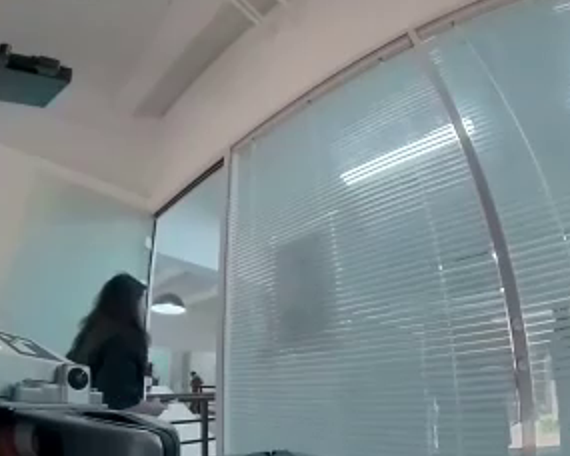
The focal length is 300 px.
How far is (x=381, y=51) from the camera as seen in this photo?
1.097 metres

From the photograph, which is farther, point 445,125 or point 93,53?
point 93,53

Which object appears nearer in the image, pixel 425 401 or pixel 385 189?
pixel 425 401

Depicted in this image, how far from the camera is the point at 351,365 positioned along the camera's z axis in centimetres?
77.2

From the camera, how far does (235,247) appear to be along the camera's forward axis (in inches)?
49.98

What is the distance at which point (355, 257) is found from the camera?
35.19 inches

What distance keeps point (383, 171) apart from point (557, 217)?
49.5 centimetres

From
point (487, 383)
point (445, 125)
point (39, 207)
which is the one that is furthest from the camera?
point (39, 207)

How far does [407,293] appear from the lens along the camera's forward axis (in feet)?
2.461

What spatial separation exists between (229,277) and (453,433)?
3.200ft

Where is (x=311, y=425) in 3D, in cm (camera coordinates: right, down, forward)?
(8.2, 58.1, 77.0)

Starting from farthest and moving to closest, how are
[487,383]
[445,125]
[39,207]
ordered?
[39,207] > [445,125] > [487,383]

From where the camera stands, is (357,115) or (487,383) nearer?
(487,383)

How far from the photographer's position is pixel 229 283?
1.222 meters

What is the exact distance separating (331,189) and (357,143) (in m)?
0.179

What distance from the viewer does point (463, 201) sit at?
0.730 meters

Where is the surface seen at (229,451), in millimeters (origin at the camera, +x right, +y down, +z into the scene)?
(-215, 824, 917)

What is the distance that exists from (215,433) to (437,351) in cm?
88.8

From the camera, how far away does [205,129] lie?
1.769m

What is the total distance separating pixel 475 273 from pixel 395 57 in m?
0.818

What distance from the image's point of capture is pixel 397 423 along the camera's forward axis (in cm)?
62.9

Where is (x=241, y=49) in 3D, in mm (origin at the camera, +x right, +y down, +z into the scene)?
(-264, -1133, 1859)

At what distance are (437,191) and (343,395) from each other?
24.53 inches
